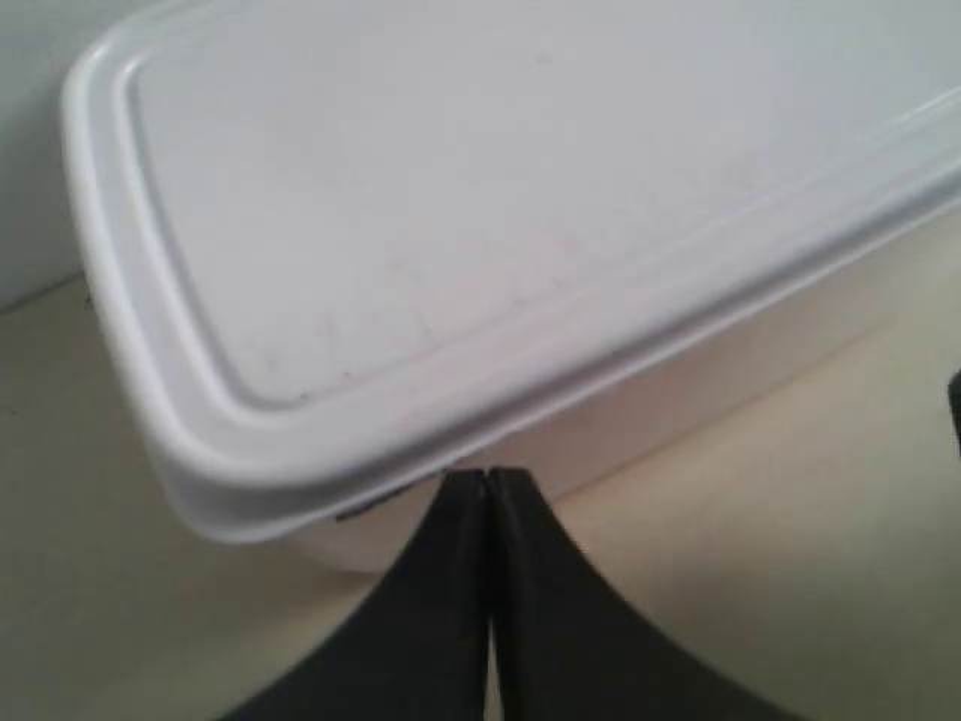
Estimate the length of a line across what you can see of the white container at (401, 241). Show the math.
Real size ≈ 17.4 cm
Edge pixels: (90, 283), (922, 283)
Apparent size = 922 - 90 = 832 px
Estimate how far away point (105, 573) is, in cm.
16.9
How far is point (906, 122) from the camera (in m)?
0.12
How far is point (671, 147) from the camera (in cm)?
12.7
